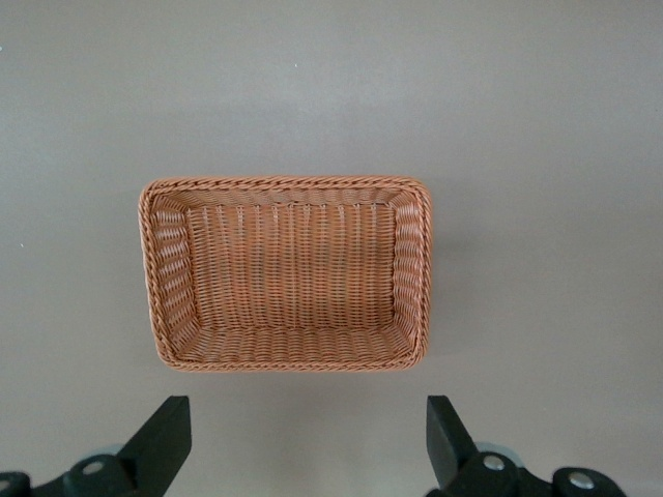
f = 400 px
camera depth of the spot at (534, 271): 545 mm
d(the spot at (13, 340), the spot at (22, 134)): 283 mm
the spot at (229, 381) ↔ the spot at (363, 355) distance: 202 mm
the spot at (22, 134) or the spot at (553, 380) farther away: the spot at (553, 380)
